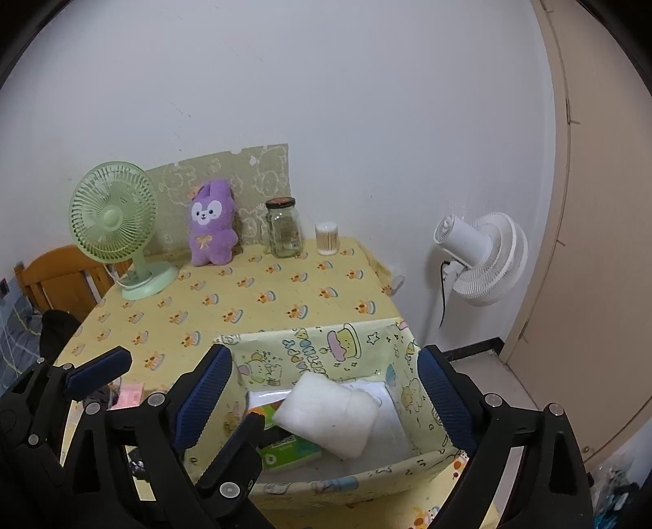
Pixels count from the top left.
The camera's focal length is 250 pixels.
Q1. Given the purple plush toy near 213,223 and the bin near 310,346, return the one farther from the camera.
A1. purple plush toy

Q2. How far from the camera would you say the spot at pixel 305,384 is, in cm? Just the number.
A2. 23.7

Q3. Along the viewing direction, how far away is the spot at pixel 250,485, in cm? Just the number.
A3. 6.9

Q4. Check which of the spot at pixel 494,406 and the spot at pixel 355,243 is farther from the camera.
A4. spot at pixel 355,243

